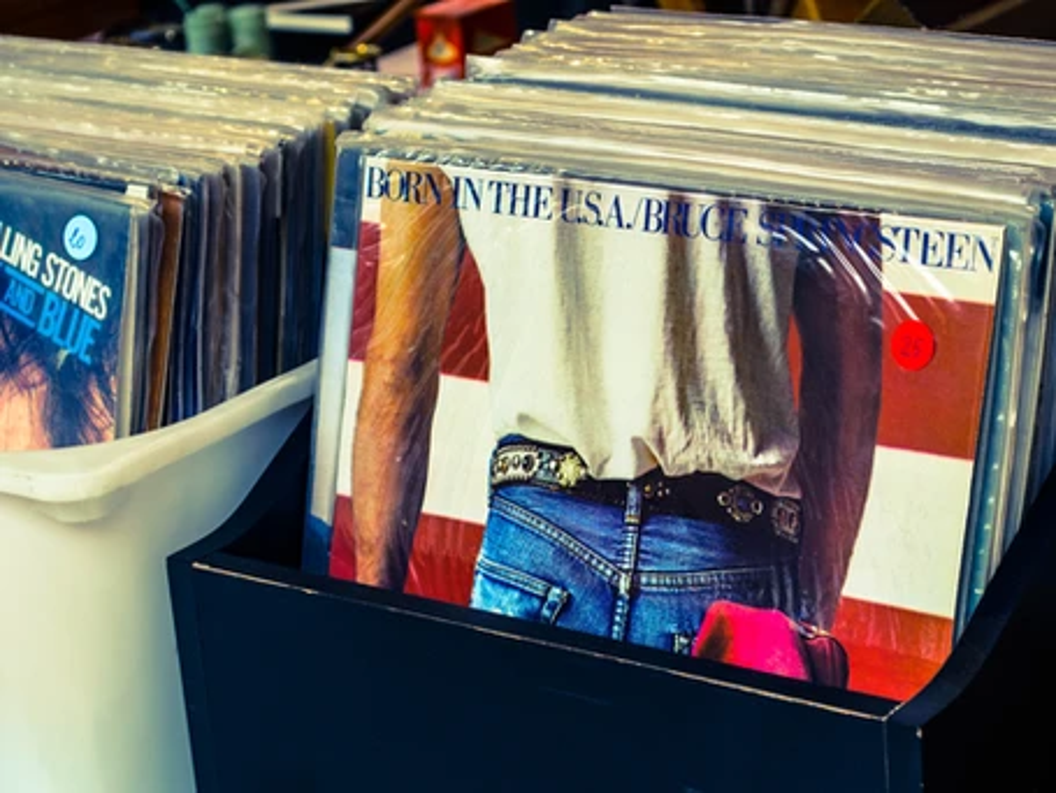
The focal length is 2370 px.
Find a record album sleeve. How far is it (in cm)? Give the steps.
Location: (660, 404)
Opposite edges: (326, 355), (1001, 439)
Apparent size = sqrt((1001 - 326)**2 + (439 - 355)**2) = 680 px
Real size ~ 31.5 cm
Distance from the camera = focal length * real size / apparent size = 2370 * 31.5 / 680 = 109.8 cm
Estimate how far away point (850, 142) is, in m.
1.122
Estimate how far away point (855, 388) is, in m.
1.075
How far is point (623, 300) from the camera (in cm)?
109.9
